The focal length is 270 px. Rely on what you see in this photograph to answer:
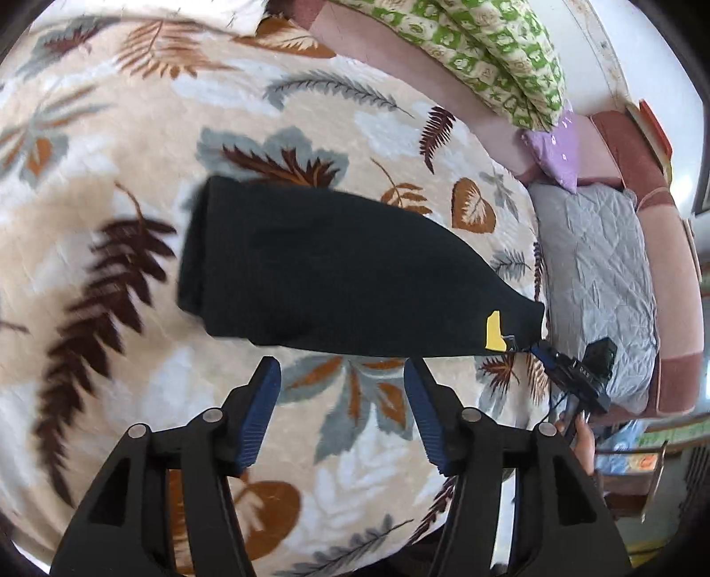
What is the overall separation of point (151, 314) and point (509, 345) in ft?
1.417

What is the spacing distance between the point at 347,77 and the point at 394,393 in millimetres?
414

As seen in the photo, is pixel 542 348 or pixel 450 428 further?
pixel 542 348

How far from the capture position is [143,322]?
13.9 centimetres

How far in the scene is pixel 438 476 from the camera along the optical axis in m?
0.243

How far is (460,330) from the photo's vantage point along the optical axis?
0.286 metres

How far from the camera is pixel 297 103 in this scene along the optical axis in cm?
24.7

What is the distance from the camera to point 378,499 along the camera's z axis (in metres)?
0.199

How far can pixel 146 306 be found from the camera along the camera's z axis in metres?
0.142

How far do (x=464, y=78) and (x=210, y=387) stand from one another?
535mm

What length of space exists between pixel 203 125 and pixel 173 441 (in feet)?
0.783

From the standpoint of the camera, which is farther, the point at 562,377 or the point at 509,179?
the point at 509,179

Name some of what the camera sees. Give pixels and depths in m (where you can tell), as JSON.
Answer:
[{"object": "leaf-patterned blanket", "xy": [133, 133], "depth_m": 0.147}, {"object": "green patterned quilt", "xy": [484, 53]}, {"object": "purple pillow", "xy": [555, 147], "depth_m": 0.446}, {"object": "black pants", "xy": [329, 271], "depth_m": 0.195}]

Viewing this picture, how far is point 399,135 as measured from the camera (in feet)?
1.086

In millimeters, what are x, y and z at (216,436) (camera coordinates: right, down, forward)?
(-36, 42, 65)

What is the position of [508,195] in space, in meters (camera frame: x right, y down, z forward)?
(0.382, -0.218, 0.514)

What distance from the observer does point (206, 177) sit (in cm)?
18.2

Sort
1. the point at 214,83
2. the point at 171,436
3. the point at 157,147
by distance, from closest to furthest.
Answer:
the point at 171,436
the point at 157,147
the point at 214,83
